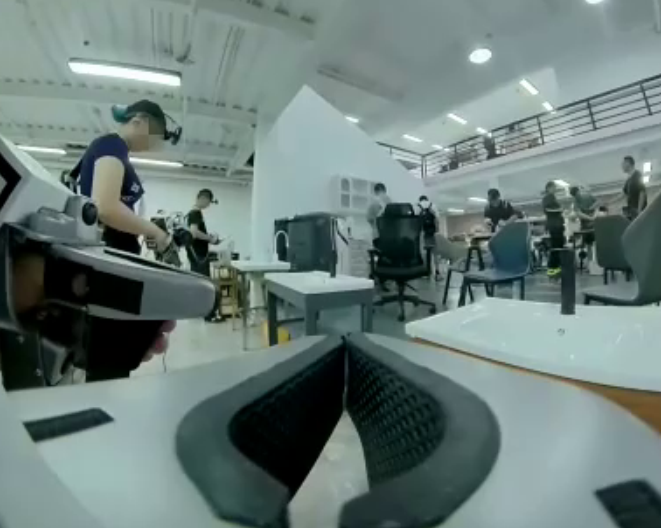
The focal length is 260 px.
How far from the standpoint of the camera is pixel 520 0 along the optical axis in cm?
261.5

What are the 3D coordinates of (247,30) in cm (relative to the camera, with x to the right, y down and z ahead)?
(-82.0, -207.8, 177.2)

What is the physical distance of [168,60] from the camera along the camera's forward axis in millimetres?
2025

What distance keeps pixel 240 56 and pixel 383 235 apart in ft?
8.222

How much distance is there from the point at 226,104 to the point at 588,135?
653.3 centimetres

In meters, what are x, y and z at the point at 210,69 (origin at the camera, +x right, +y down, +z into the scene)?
(-1.393, -2.082, 2.287)

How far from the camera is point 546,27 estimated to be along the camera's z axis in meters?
3.082

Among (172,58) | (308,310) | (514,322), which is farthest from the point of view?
(172,58)

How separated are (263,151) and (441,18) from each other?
14.519ft

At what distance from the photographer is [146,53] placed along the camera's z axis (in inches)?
72.92

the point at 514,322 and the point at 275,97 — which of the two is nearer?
the point at 514,322

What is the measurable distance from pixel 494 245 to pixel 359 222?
271.6 cm

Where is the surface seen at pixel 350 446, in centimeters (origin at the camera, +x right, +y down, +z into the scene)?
(8.6, 91.0, 123.5)

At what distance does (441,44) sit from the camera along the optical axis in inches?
164.00

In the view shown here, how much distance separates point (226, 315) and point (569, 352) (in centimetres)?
374.1

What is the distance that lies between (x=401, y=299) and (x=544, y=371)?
7.149 feet

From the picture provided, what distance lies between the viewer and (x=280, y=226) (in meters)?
3.372

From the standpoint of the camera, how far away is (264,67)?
233.4cm

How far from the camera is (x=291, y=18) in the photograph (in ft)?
5.248

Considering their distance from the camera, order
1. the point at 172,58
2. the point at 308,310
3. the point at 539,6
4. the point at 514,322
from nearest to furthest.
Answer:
the point at 514,322
the point at 308,310
the point at 172,58
the point at 539,6

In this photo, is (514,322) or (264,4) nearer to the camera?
(514,322)

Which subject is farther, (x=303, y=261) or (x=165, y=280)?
(x=303, y=261)

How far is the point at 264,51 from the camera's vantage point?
2085 millimetres
